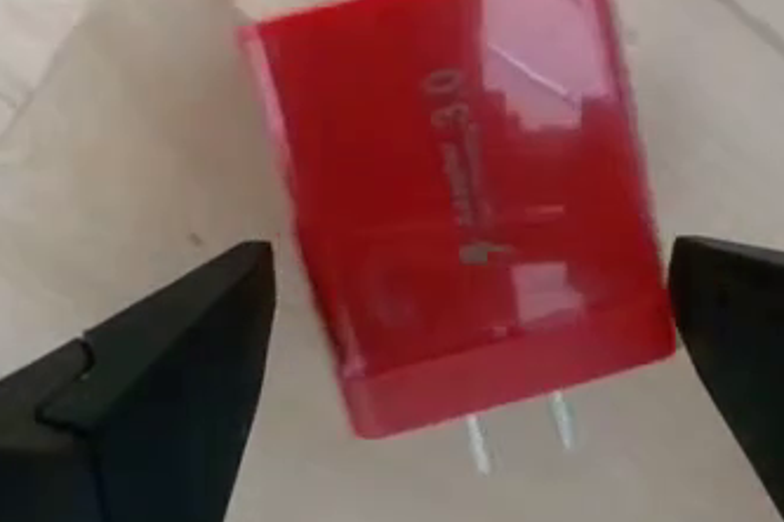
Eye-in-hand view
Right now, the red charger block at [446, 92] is 2.9 centimeters from the gripper tips.
